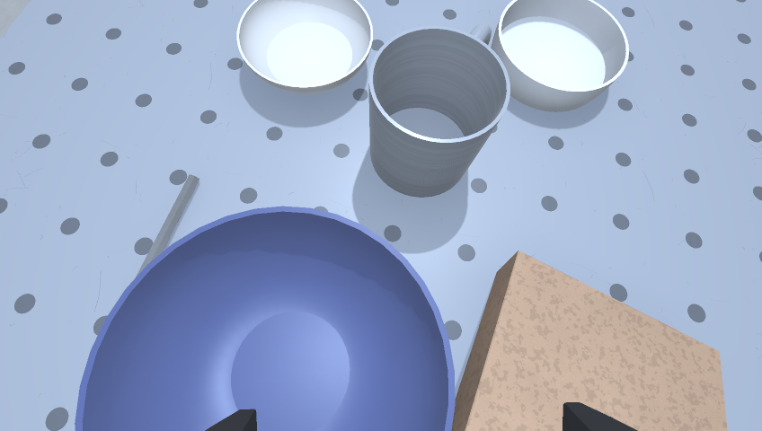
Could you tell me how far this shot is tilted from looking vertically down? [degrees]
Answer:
20 deg.
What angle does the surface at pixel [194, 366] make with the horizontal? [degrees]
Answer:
32 deg.
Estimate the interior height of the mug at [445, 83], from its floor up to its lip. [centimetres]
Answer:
6.9 cm.
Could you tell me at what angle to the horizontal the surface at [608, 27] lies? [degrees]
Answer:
89 deg.
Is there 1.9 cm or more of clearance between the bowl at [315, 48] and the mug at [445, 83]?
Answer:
Yes.
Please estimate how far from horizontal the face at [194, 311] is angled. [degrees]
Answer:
42 deg.
